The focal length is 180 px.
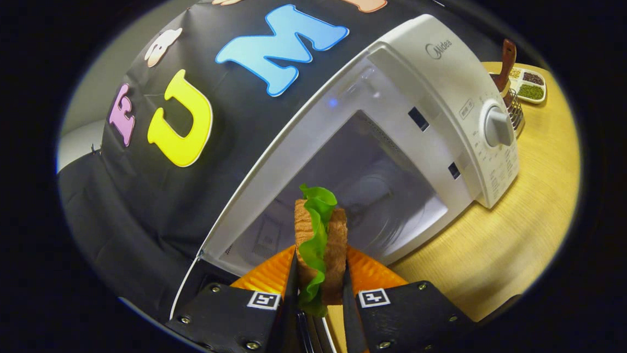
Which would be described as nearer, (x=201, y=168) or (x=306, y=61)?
(x=306, y=61)

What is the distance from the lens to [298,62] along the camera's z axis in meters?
0.376

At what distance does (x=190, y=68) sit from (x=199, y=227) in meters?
0.673

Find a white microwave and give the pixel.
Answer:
(448,64)

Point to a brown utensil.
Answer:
(508, 64)

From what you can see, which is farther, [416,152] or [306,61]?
[306,61]

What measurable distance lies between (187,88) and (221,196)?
16.84 inches

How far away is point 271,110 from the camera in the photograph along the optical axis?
42.6 cm

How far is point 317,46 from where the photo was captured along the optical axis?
35.6cm

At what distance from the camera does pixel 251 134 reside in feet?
1.476

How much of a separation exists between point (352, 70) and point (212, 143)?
490 millimetres

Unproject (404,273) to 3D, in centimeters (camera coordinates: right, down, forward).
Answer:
(12.7, 15.6, 18.7)

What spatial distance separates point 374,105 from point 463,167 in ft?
0.381

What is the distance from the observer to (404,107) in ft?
0.355

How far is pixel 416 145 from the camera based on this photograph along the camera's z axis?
4.91 inches

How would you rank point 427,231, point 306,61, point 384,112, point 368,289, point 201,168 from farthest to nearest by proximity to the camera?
point 201,168
point 306,61
point 427,231
point 384,112
point 368,289

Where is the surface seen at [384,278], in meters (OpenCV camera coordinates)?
(0.042, 0.069, 0.082)

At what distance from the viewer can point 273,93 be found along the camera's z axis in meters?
0.409

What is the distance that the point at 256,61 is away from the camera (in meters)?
0.370
